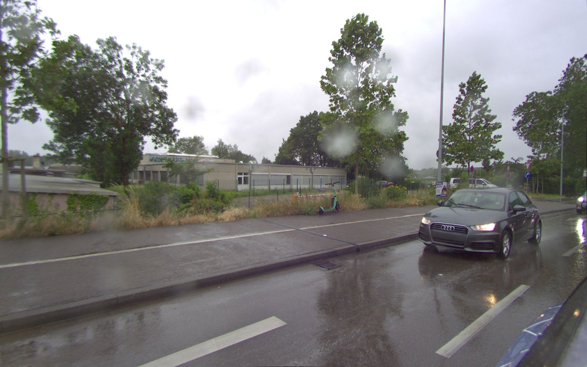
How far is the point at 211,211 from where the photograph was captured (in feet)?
34.1

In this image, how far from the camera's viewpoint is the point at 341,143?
14.6 meters

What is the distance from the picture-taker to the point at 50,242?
5801 mm

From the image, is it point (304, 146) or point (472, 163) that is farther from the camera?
point (304, 146)

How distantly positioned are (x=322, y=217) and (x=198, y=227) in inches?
168

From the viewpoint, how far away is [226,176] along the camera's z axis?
142 feet

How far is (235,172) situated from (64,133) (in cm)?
2175

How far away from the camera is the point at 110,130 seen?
92.2 ft

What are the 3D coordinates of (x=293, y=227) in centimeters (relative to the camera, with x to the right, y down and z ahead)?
(12, 123, 827)

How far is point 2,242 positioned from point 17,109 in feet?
10.2

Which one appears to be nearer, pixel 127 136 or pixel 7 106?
pixel 7 106

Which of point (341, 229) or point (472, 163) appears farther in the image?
point (472, 163)

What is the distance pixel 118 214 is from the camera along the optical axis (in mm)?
7313

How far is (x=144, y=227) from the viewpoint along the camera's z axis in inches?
296

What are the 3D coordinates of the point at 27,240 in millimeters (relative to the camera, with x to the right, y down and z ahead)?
(-5075, 1128, 5883)

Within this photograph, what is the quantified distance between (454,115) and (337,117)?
37.0 ft

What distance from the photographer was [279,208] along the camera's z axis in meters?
10.9

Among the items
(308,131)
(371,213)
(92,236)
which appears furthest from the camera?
(308,131)

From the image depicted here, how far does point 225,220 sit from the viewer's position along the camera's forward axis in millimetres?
8969

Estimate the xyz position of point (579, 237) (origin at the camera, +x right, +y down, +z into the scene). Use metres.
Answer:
(8.18, 1.55, 8.57)

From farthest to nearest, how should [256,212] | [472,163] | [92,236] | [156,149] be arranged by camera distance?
[156,149] > [472,163] > [256,212] > [92,236]

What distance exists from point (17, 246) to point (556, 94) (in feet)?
187

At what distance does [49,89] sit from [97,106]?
78.0 ft
